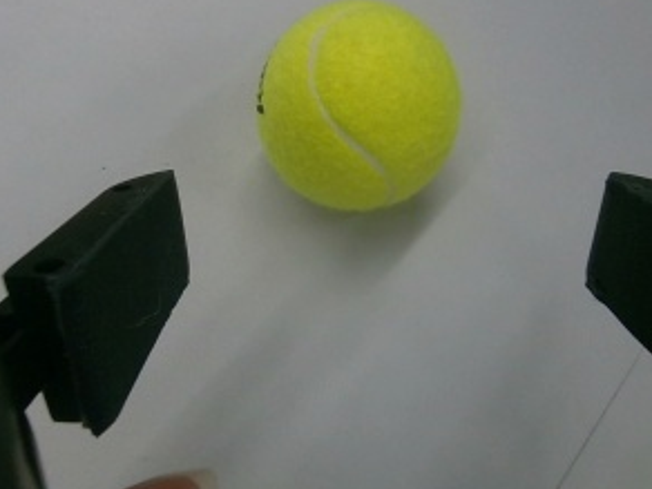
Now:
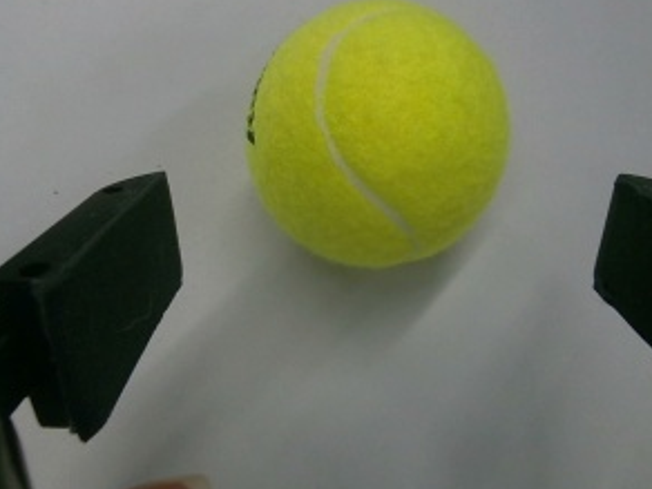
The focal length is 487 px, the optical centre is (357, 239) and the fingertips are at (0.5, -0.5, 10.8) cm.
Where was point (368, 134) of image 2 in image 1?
[348, 96]
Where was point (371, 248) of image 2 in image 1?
[356, 188]
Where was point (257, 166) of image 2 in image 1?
[266, 130]
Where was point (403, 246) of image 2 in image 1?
[381, 185]
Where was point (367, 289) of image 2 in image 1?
[358, 234]
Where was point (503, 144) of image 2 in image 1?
[454, 104]
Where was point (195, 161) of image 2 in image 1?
[213, 141]
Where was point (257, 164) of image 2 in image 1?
[266, 128]
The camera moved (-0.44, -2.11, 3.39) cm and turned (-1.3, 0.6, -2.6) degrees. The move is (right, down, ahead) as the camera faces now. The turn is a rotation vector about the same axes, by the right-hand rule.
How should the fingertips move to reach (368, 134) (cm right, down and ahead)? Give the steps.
Same point in image 1: (348, 96)
Lens distortion: small
Corrected for the turn = (348, 96) rotated by (1.3, -0.6, 2.6) degrees = (350, 84)
Parallax in y = 84 − 134 = -50 px
Pixels from centre = 84 − 239 = -155 px
Depth = (focal length × move down − pixels from centre × move ahead) / parallax = (487 × (-2.11) − (-155) × 3.39) / (-50) = (-1027.57 − (-525.45)) / (-50) = -502.12 / (-50) = 10.0 cm
Right of the camera = (x − centre x) × depth / focal length = (368 − 357) × 10.0 / 487 = 0.2 cm
Down from the camera = (y − centre y) × depth / focal length = (134 − 239) × 10.0 / 487 = -2.2 cm
Offset = (right, down, depth) − fingertips = (0.2, -2.2, 10.0) − (0.5, -0.5, 10.8) = (-0.3, -1.7, -0.8) cm
Between the fingers? no
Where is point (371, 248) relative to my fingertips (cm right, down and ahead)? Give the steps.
Same point in image 1: (356, 188)
Lens distortion: small
Corrected for the turn = (356, 188) rotated by (1.3, -0.6, 2.6) degrees = (353, 177)
Parallax in y = 177 − 248 = -71 px
Pixels from centre = 177 − 239 = -62 px
Depth = (focal length × move down − pixels from centre × move ahead) / parallax = (487 × (-2.11) − (-62) × 3.39) / (-71) = (-1027.57 − (-210.18)) / (-71) = -817.39 / (-71) = 11.5 cm
Right of the camera = (x − centre x) × depth / focal length = (371 − 357) × 11.5 / 487 = 0.3 cm
Down from the camera = (y − centre y) × depth / focal length = (248 − 239) × 11.5 / 487 = 0.2 cm
Offset = (right, down, depth) − fingertips = (0.3, 0.2, 11.5) − (0.5, -0.5, 10.8) = (-0.2, 0.7, 0.7) cm
Between the fingers? yes
